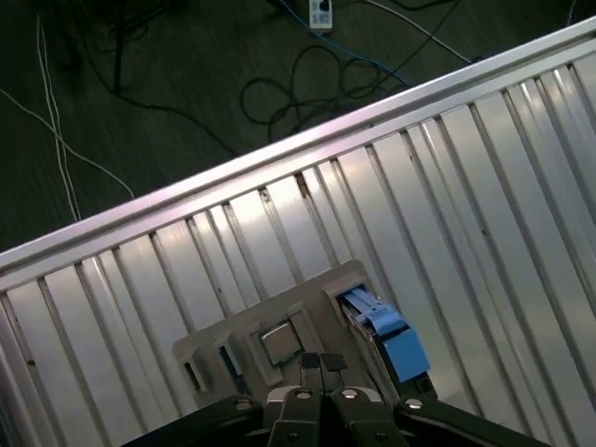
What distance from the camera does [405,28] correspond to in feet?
4.142

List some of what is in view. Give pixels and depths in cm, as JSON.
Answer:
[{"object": "disk", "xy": [390, 338], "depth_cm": 22.0}, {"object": "chip", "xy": [280, 344], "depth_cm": 35.7}, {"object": "dark floor", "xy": [187, 84], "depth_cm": 122.3}]

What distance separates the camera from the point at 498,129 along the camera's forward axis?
0.392 metres

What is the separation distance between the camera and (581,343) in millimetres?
387

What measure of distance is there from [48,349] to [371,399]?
1.234 ft

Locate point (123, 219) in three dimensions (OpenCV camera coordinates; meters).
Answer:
(-0.175, -0.009, 0.373)

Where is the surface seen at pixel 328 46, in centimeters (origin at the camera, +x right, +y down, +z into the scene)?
(11.0, -61.6, 124.6)

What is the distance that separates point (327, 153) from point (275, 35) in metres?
1.031

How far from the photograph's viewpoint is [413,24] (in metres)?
1.264

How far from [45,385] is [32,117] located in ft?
3.830

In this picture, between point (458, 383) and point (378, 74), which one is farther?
point (378, 74)

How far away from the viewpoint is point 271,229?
379 millimetres

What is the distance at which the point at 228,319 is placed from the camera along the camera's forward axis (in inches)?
14.39

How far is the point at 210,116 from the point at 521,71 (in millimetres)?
1004

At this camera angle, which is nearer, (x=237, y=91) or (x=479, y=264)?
(x=479, y=264)

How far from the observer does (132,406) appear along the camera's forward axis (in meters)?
0.367

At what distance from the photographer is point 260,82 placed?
1.233m
